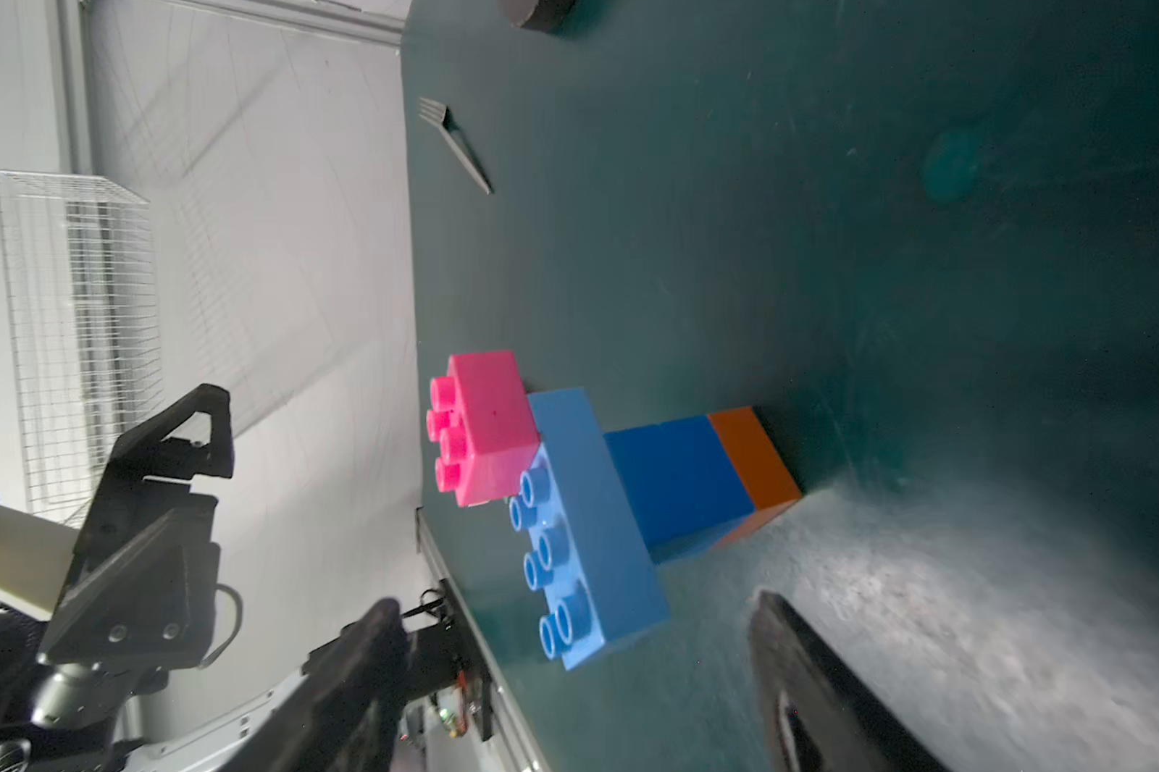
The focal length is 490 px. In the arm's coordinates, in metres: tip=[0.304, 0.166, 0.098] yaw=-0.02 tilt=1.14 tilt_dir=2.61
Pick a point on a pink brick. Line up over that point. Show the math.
Pink brick: at (479, 423)
Spot straight below the gripper: (850, 546)
Gap right in the image ≈ -0.042 m
Gap up in the image ≈ 0.032 m
Image right, in the arm's axes = (cos(yaw), sin(yaw)) = (cos(-0.02), sin(-0.02)) = (1.000, -0.020)
Image up, in the arm's axes = (-sin(yaw), cos(yaw)) = (0.020, 1.000)
Move = gap right × image right + gap up × image up = -0.042 × (1.000, -0.020) + 0.032 × (0.020, 1.000) = (-0.041, 0.033) m
Goal = tip + move = (0.304, 0.166) + (-0.041, 0.033) = (0.263, 0.199) m
Length of the move = √((-0.041)² + 0.033²) = 0.053 m
Lined up before the move (within 0.02 m)? 0.053 ≥ 0.02, so no
